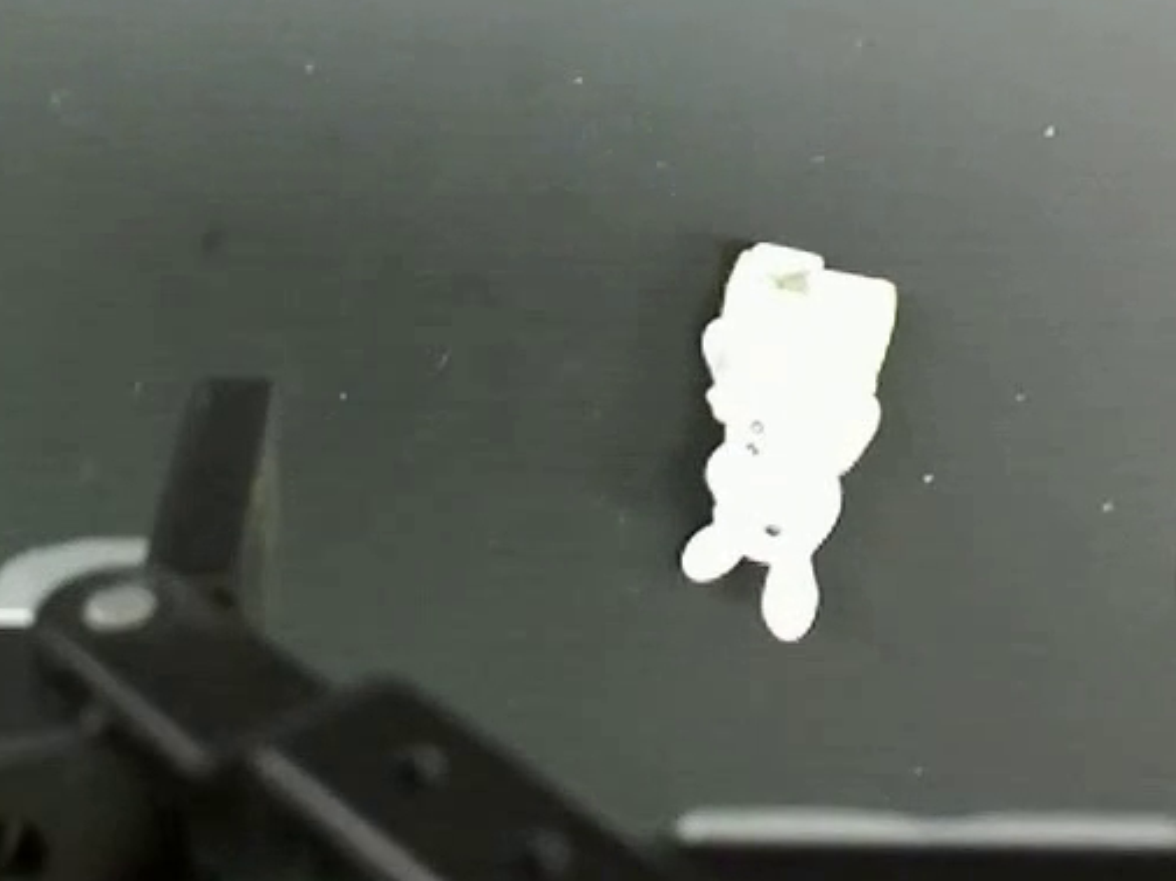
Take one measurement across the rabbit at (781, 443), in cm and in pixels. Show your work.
True size ≈ 8.1 cm
Edge pixels: (762, 568), (811, 252)
Size in the image = √((811 - 762)² + (568 - 252)²) = 320 px
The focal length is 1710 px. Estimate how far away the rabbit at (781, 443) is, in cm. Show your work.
Depth = focal length × true size / size in the image = 1710 × 8.1 / 320 = 43.3 cm
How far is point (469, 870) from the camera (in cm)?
8.4
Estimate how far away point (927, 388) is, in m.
0.43
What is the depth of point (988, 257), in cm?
41.8
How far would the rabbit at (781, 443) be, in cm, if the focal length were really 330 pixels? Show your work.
Depth = focal length × true size / size in the image = 330 × 8.1 / 320 = 8.4 cm
